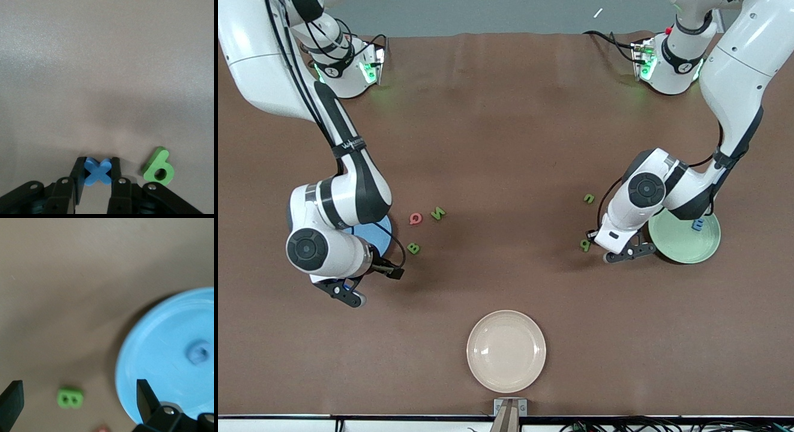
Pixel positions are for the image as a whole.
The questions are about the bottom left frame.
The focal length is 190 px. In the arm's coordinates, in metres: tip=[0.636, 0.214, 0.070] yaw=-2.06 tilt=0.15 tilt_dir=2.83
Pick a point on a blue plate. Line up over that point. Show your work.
Blue plate: at (166, 372)
Where the gripper would land: (81, 346)
Gap right in the image ≈ 0.107 m
Gap up in the image ≈ -0.038 m
Image right, in the arm's axes = (cos(yaw), sin(yaw)) = (cos(-2.06), sin(-2.06)) = (-0.470, -0.883)
Image up, in the arm's axes = (-sin(yaw), cos(yaw)) = (0.883, -0.470)
Move = gap right · image right + gap up · image up = 0.107 · (-0.470, -0.883) + (-0.038) · (0.883, -0.470) = (-0.084, -0.077) m
Goal = tip + move = (0.636, 0.214) + (-0.084, -0.077) = (0.552, 0.137) m
Distance to move = √((-0.084)² + (-0.077)²) = 0.114 m
Already lined up (within 0.02 m)? 0.114 ≥ 0.02, so no
